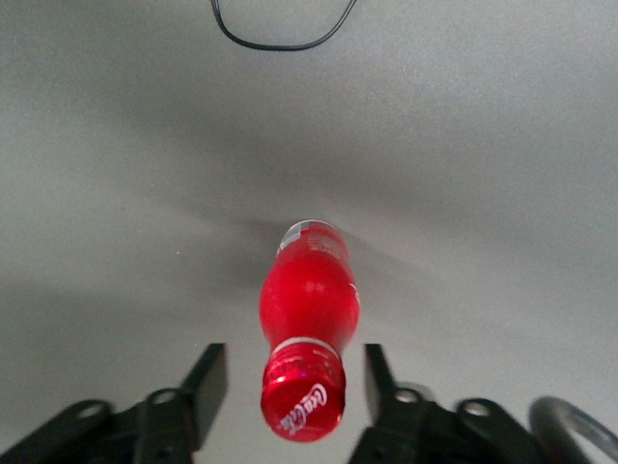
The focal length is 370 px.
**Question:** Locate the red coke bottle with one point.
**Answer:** 307,304

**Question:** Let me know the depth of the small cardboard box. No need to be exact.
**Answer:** Not in the image.

